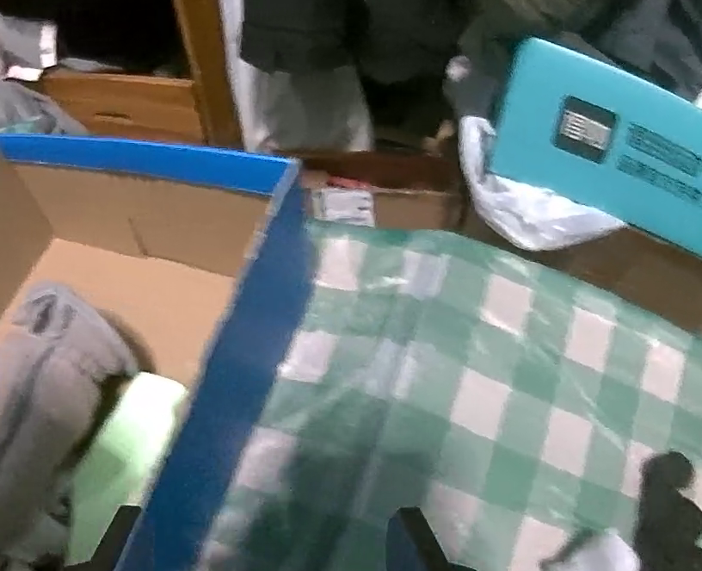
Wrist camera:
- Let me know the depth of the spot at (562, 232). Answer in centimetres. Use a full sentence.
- The distance from the camera to the spot at (562, 232) is 46.5 cm.
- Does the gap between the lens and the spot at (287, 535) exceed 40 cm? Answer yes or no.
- no
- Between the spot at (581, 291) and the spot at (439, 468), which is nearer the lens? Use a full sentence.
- Looking at the spot at (439, 468) and the spot at (581, 291), what sits nearer the lens is the spot at (439, 468).
